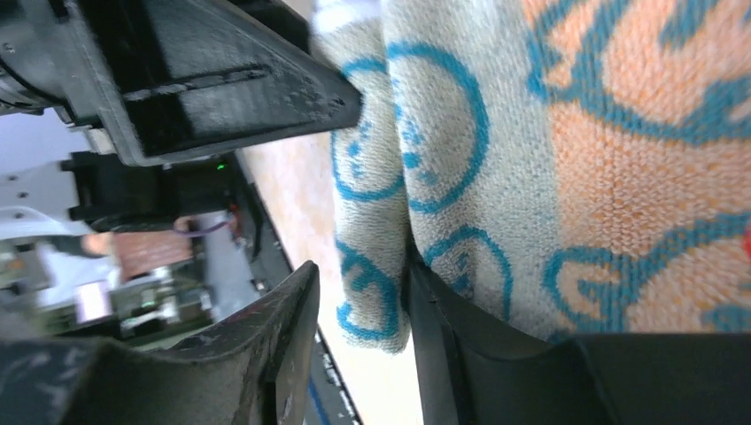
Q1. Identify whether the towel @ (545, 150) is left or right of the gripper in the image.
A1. right

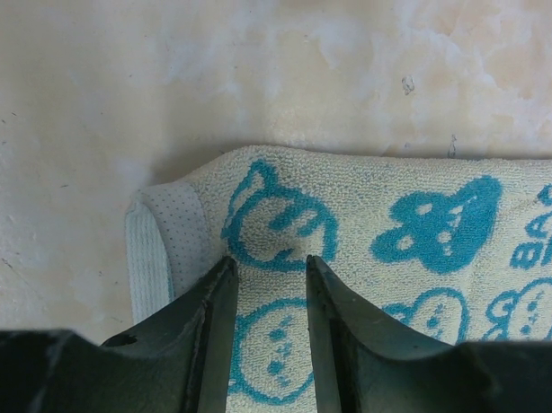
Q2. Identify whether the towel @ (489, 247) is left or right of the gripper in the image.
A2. right

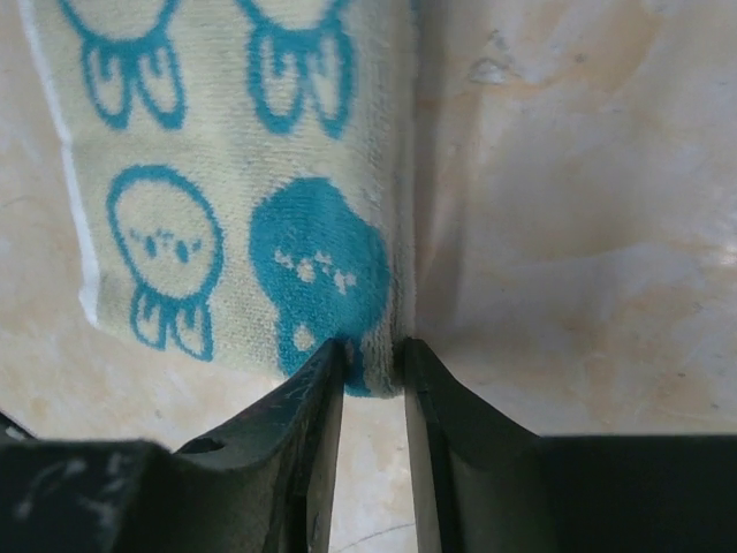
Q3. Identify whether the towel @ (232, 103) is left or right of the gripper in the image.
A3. left

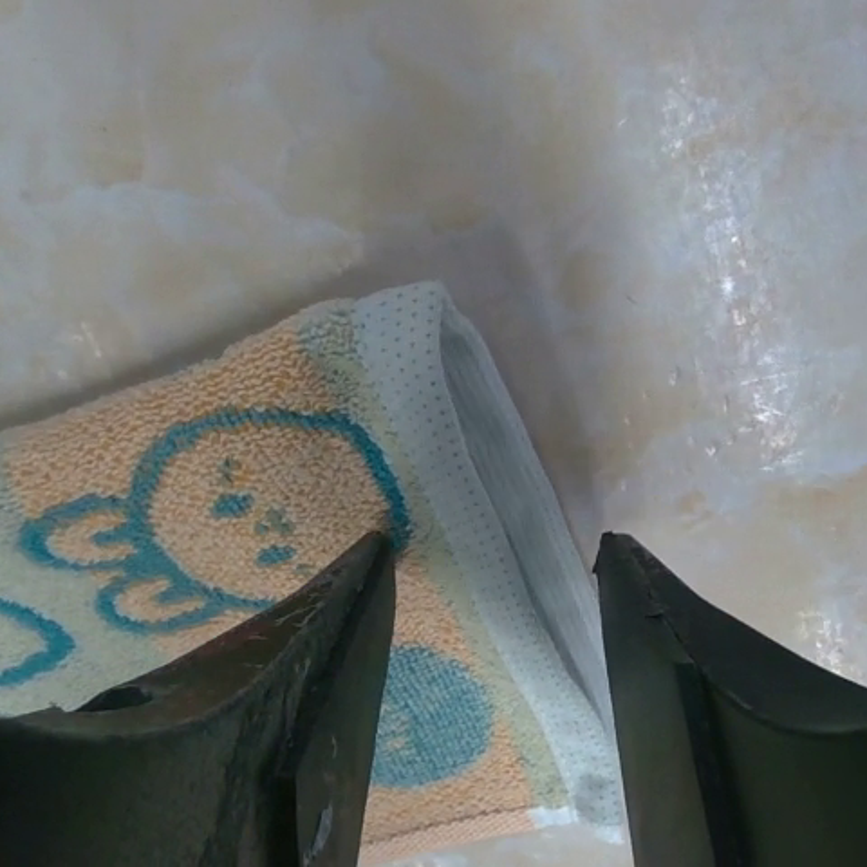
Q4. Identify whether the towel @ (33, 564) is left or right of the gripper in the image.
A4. left

